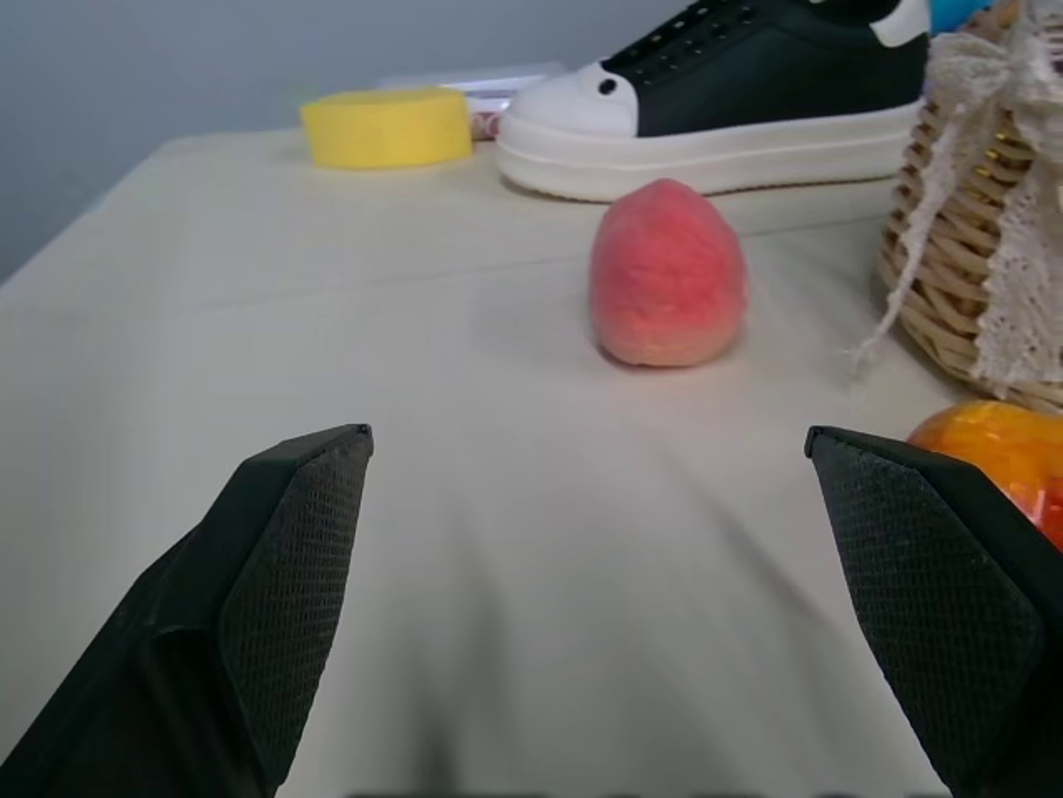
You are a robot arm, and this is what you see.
farther of the mango at (995, 458) and the peach at (668, 275): peach
the peach at (668, 275) breadth (centimetres): 5.6
